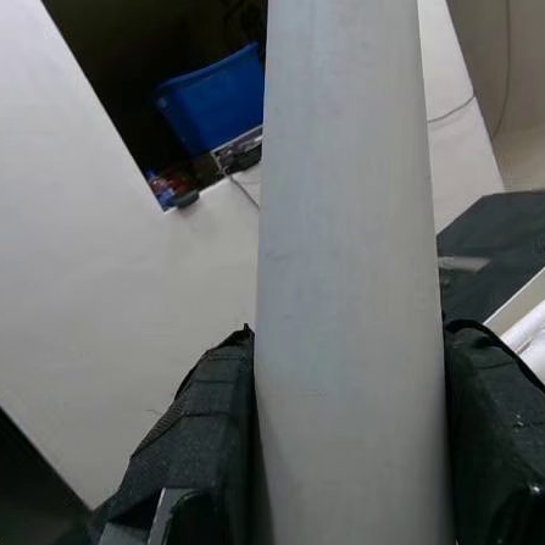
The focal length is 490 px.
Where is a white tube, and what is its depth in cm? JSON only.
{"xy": [350, 372], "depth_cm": 7.3}
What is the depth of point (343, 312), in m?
0.074
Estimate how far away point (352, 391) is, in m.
0.072
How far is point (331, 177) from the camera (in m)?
0.078
